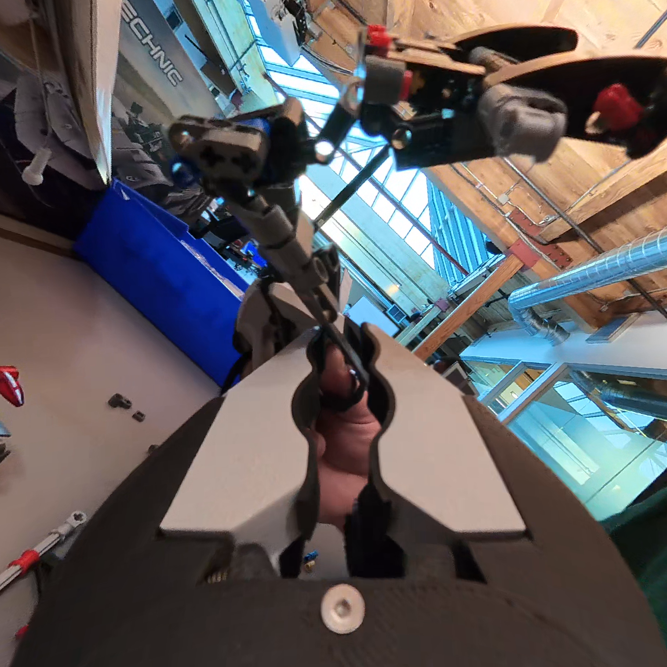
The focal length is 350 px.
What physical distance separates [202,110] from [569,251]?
4.641 meters

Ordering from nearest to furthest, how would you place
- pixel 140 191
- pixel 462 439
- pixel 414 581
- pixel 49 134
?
pixel 414 581
pixel 462 439
pixel 49 134
pixel 140 191

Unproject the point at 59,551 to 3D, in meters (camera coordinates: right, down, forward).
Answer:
(-0.130, 0.106, 0.164)

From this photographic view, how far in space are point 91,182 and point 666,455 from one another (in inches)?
173.16

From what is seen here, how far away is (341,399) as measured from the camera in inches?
8.43

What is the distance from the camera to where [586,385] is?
411.8 centimetres

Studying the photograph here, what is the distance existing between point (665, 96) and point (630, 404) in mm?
4879

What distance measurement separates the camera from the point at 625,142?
0.077m

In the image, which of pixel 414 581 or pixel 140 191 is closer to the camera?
pixel 414 581

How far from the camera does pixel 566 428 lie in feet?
12.954

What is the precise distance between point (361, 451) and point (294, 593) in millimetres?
176

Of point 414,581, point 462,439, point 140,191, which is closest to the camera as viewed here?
point 414,581

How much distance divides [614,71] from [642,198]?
13.425 ft

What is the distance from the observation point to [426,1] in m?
3.420

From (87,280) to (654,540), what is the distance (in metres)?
0.618

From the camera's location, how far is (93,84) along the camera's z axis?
0.205 meters

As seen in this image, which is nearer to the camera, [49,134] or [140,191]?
[49,134]

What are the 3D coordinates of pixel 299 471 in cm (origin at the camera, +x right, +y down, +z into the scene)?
(-0.7, 3.0, 7.2)

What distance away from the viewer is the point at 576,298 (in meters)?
4.025

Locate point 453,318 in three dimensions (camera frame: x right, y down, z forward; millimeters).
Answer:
(1429, -128, 4157)

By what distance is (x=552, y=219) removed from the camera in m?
3.955

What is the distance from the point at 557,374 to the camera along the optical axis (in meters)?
4.036
